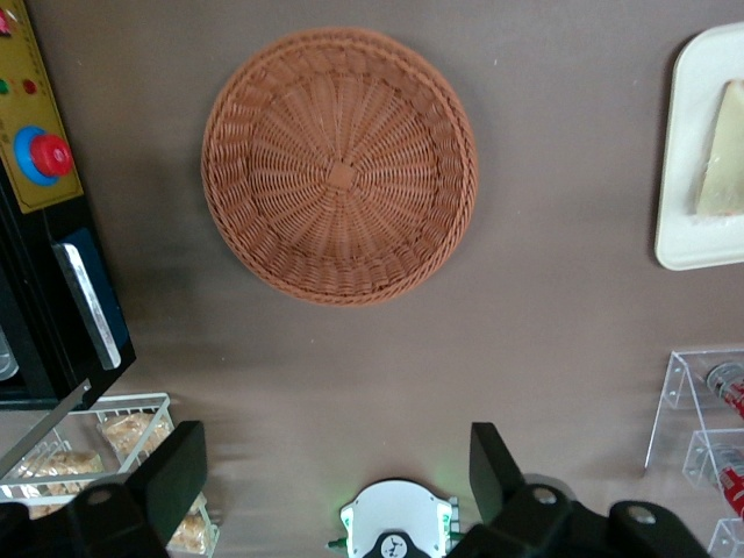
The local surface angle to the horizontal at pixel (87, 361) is 84°.
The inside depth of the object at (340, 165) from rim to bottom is 5 centimeters.
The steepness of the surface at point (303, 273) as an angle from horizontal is 56°.
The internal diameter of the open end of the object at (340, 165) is 27 centimeters.
